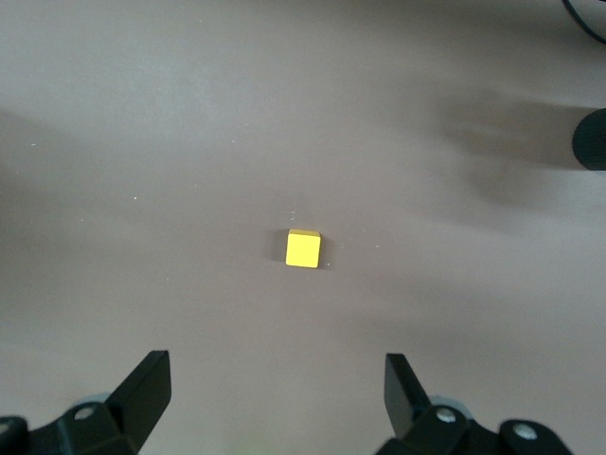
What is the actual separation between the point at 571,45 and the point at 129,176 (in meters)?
0.733

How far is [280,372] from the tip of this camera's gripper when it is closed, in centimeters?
53.4

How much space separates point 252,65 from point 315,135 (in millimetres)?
148

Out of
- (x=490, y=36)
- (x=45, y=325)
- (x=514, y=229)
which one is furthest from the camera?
(x=45, y=325)

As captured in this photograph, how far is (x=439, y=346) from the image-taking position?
639mm

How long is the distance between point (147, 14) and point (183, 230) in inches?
13.70

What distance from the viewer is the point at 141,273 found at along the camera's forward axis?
639 mm

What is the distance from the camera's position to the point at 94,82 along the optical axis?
1.943 ft

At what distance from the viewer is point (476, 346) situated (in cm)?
63.7

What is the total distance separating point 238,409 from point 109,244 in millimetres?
377

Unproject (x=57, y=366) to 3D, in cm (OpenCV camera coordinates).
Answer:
(-46.0, 25.5, 67.2)

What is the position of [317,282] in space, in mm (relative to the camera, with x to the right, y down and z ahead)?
(21, 91, 630)

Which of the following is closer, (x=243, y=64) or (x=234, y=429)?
(x=243, y=64)

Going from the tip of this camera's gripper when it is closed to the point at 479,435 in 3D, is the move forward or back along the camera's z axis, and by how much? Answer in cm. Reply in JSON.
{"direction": "back", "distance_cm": 6.1}

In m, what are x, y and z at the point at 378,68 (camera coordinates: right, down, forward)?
(0.114, -0.252, 0.573)

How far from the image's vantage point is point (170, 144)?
1.979ft

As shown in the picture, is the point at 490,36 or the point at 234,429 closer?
the point at 490,36

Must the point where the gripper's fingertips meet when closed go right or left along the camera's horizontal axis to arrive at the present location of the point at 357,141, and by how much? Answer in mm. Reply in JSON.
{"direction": "right", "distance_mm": 95}

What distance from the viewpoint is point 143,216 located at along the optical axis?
0.623m

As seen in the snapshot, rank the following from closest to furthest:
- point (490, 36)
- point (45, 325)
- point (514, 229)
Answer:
point (490, 36) → point (514, 229) → point (45, 325)

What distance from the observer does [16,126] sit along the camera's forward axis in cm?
60.8

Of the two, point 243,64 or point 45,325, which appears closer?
point 243,64

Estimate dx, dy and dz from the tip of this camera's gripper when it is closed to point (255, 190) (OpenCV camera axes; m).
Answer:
(-0.073, -0.124, 0.446)

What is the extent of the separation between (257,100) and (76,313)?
495mm

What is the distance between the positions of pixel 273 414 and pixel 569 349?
53.7 centimetres

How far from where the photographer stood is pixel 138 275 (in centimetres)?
64.0

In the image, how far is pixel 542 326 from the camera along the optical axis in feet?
2.057
